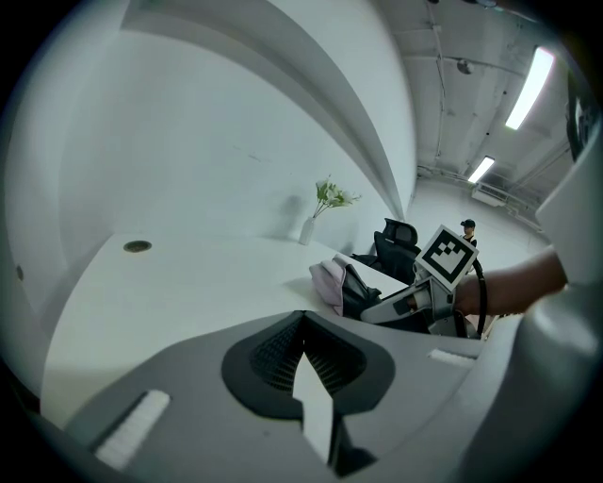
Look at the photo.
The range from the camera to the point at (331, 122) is 605 mm.
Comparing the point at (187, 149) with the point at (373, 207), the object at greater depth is the point at (373, 207).
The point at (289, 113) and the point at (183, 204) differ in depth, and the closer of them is the point at (183, 204).
